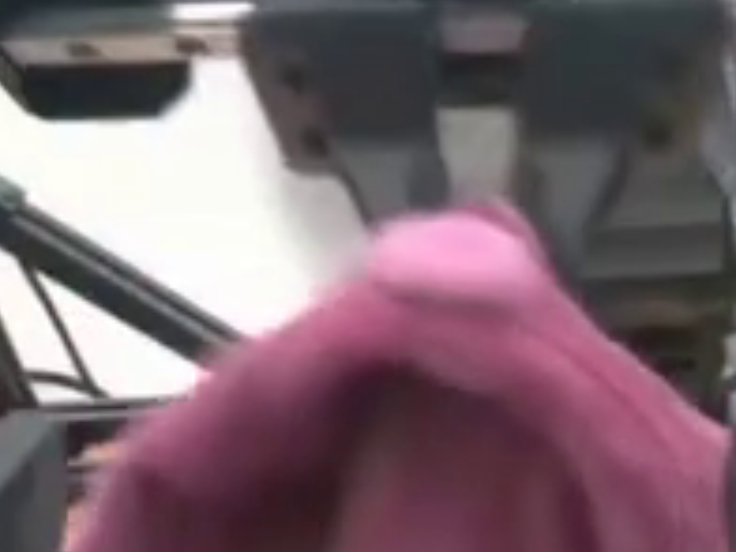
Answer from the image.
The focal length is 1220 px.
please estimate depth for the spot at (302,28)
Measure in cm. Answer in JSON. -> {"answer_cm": 20.0}
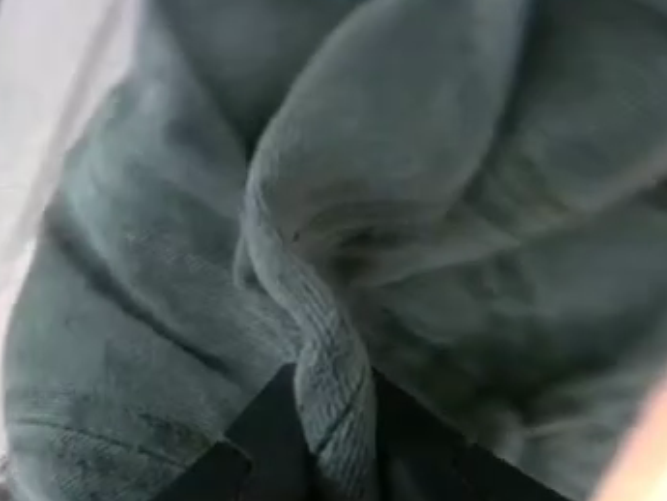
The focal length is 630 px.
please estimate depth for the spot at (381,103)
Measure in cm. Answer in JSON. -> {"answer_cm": 12.3}
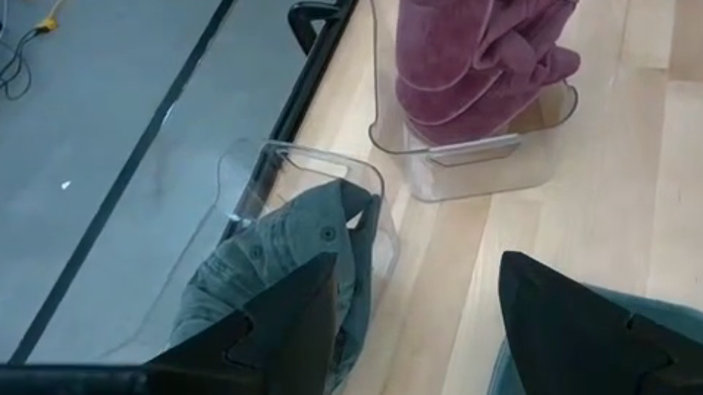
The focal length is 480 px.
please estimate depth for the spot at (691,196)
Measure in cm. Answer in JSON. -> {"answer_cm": 39.9}
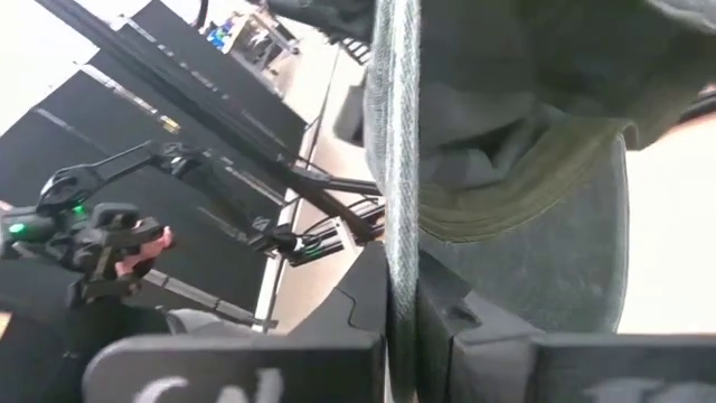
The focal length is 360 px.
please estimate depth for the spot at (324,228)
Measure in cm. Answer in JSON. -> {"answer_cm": 100.6}
